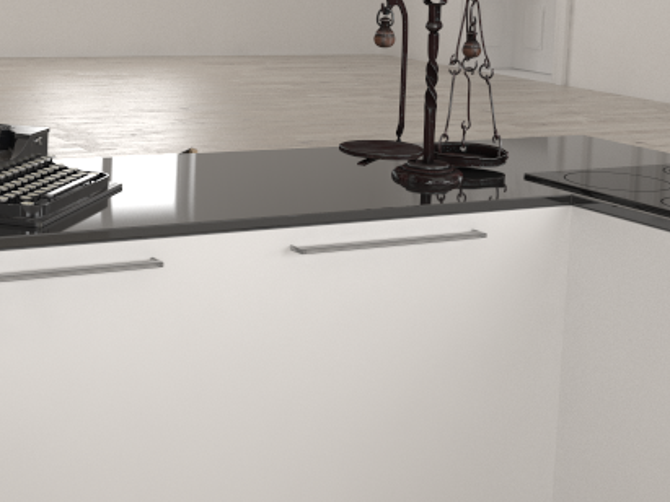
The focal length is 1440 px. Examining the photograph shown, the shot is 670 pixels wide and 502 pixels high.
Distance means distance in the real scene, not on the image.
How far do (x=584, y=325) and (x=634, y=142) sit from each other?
739cm

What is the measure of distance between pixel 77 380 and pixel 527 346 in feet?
2.84

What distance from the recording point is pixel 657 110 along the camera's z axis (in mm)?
11734

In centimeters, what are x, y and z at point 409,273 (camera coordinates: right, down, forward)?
(12, 3, 244)

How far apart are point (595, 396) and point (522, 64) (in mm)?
12233

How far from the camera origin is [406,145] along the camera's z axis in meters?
2.53

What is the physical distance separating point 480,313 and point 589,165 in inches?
21.8

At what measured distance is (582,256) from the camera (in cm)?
260

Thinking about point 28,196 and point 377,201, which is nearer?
point 28,196

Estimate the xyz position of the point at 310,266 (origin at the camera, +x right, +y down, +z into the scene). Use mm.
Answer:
(-40, 23, 2320)

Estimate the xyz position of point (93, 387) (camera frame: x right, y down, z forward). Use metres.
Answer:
(-0.35, 0.20, 2.15)

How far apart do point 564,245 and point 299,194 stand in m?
0.50

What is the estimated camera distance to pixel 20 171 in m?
2.27

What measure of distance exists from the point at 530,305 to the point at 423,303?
0.79 feet

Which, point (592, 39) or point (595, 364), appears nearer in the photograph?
point (595, 364)

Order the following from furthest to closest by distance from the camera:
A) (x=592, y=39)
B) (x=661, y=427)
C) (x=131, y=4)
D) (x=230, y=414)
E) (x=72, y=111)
1. (x=131, y=4)
2. (x=592, y=39)
3. (x=72, y=111)
4. (x=661, y=427)
5. (x=230, y=414)

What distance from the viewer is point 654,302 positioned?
247 cm

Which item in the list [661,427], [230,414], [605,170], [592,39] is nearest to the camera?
[230,414]

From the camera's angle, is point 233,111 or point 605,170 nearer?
point 605,170

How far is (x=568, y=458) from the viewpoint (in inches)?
106

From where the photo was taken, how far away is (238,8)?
47.5 feet

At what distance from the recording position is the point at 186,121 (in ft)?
31.5

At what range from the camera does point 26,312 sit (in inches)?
81.0
